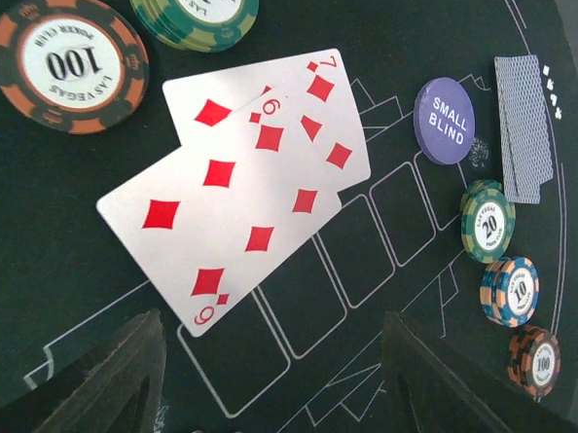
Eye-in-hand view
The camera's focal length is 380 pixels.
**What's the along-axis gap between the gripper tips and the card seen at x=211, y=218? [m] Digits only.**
0.054

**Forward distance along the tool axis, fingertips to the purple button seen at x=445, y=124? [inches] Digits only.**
5.1

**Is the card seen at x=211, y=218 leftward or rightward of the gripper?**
left

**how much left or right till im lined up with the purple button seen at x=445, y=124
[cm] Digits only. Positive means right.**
9.2

